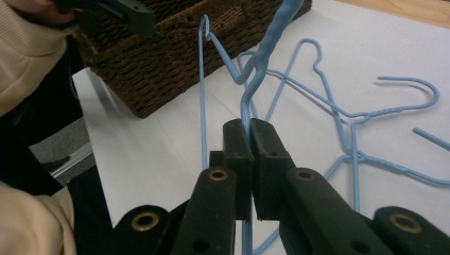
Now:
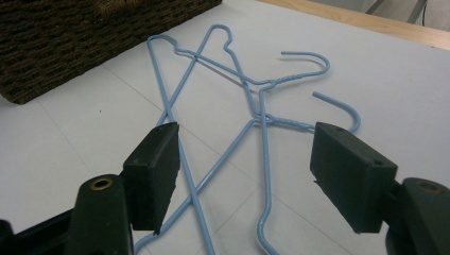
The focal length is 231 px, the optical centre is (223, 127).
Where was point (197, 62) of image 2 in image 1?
[286, 83]
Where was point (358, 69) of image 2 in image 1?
out of view
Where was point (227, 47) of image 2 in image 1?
[316, 67]
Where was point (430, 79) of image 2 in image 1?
out of view
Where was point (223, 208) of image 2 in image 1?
hidden
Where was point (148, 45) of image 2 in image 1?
[238, 61]
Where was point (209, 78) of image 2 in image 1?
[298, 102]
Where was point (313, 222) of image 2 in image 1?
out of view
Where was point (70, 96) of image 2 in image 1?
[177, 113]
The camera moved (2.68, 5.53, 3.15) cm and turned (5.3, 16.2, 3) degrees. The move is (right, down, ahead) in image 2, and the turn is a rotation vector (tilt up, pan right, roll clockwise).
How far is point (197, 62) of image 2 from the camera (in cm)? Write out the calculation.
Same point in image 1: (286, 83)
Lens distortion: small
Corrected for the turn = (286, 83) rotated by (-5.3, -16.2, -3) degrees = (217, 105)
Shift in y = 105 - 62 = 43 px
Pixels from centre = 105 - 127 = -22 px
Depth = (focal length * move down - pixels from centre * move ahead) / shift = (231 * 5.53 - (-22) * 3.15) / 43 = (1277.43 - (-69.3)) / 43 = 1346.73 / 43 = 31.3 cm
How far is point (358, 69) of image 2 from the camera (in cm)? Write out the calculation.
Same point in image 1: out of view, so can't triangulate
Depth: about 27.5 cm
